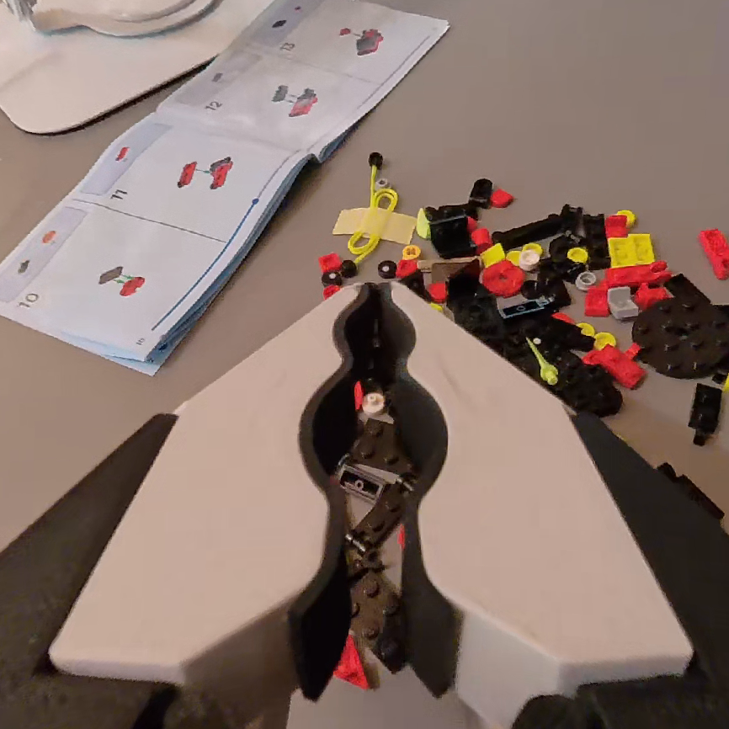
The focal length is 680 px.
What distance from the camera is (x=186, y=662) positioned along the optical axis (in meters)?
0.07

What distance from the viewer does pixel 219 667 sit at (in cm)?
6.6

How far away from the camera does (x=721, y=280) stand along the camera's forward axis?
25.0 centimetres

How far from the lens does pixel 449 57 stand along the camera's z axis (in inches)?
14.10

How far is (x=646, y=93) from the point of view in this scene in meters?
0.32

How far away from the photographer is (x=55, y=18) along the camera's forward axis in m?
0.42

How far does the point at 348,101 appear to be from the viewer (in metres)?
0.34

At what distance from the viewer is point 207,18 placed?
0.40 metres

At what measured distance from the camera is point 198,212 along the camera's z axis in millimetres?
297
